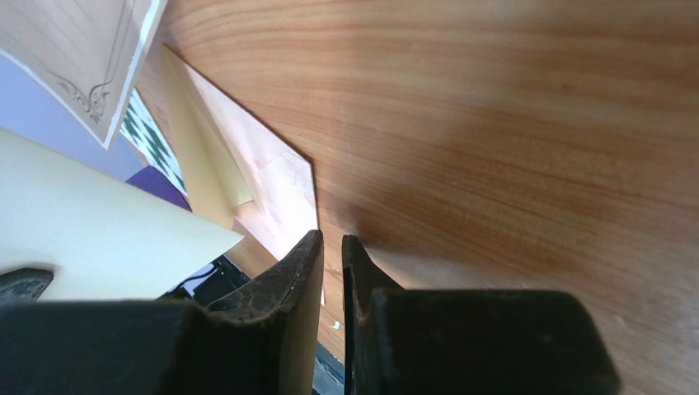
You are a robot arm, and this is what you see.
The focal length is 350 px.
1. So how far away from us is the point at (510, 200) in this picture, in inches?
3.1
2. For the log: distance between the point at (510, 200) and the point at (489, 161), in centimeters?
1.0
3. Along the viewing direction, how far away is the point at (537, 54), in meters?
0.056
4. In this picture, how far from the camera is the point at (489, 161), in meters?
0.076
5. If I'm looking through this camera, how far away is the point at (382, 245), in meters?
0.136
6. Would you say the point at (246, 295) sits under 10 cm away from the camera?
Yes
